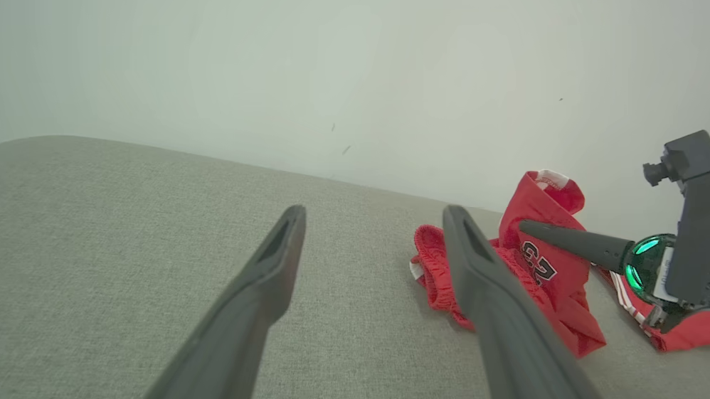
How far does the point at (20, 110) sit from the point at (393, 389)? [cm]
Somewhere around 63.0 cm.
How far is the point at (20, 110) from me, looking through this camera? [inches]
Roughly 19.5 in from the viewpoint.
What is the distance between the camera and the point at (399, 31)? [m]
0.511 m.
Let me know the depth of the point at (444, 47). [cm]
It's about 53.2 cm away.
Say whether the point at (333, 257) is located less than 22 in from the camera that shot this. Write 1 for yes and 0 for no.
1
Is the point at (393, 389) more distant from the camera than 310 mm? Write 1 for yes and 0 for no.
0
